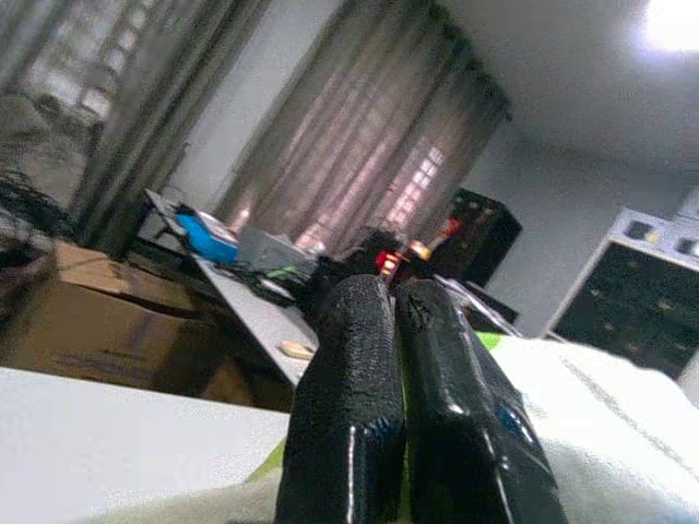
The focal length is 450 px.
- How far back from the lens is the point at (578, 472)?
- Approx. 8.0 centimetres.
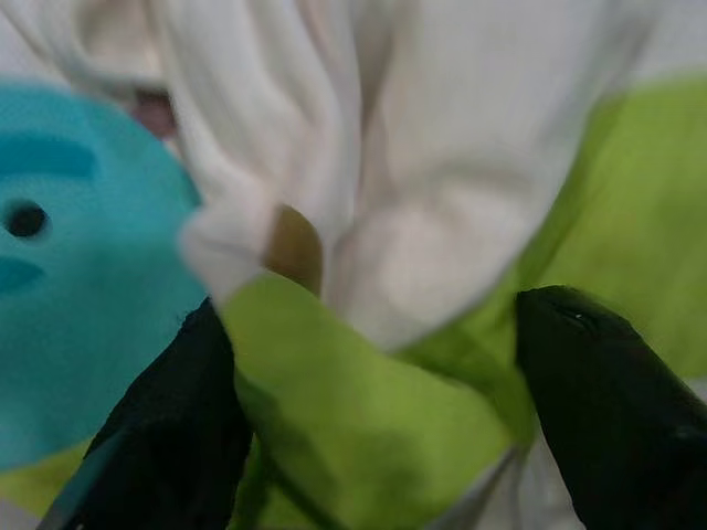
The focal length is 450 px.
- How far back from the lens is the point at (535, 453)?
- Approx. 8.8 centimetres.
